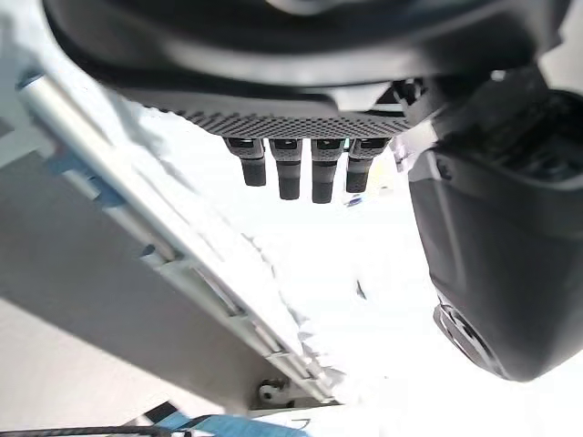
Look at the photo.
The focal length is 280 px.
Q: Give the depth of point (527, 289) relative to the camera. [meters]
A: It's roughly 0.063 m from the lens.
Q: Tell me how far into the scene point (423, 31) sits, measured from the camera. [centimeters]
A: The camera is 4.6 cm from point (423, 31).
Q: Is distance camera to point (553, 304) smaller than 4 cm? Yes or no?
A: no
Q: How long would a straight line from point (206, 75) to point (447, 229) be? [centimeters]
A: Around 6.6 cm, point to point.
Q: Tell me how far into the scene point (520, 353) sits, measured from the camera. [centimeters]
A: Roughly 7.3 cm.
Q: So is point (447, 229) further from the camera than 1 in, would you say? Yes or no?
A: yes
